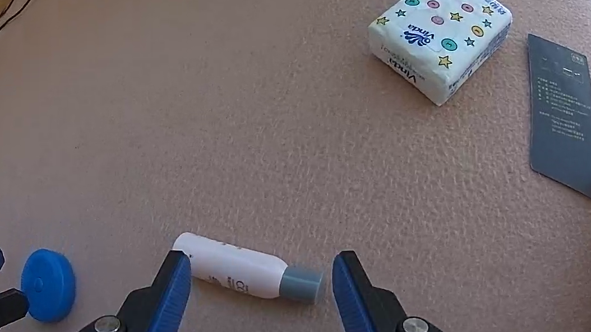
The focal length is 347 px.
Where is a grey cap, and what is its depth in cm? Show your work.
Pixel: (301, 285)
Endpoints: (280, 279), (318, 289)
Size in pixels = √((318 − 280)² + (289 − 279)²) = 39 px
Real size ≈ 1.7 cm
Depth = focal length × real size / size in pixels = 347 × 1.7 / 39 = 15.1 cm
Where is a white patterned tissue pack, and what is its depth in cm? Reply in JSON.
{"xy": [441, 34], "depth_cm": 14.8}
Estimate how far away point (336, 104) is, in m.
0.184
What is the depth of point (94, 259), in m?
0.198
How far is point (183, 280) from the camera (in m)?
0.106
